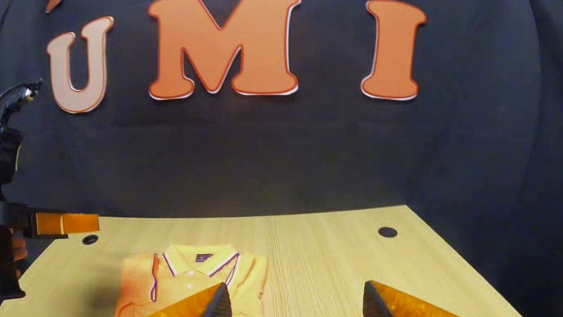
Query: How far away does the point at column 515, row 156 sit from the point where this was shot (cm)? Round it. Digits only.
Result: 66
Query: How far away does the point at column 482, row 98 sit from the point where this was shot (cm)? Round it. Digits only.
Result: 59
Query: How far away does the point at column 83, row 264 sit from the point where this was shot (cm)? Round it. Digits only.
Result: 45
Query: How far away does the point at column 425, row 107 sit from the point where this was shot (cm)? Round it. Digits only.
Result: 61
